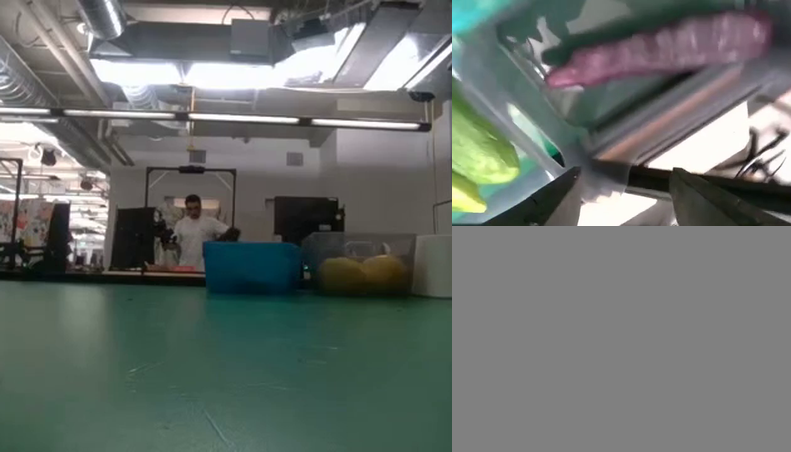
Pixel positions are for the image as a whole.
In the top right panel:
1. gripper cam: up or down to line up with the purplish eggplant at (662, 46)?
Up.
2. Sideways move to line up with the purplish eggplant at (662, 46), please. A rough figure will do.
Right 1 inch.
3. The purplish eggplant at (662, 46): still ahead of the fingertips after they advance 4.3 inches in the direction they face?
No.
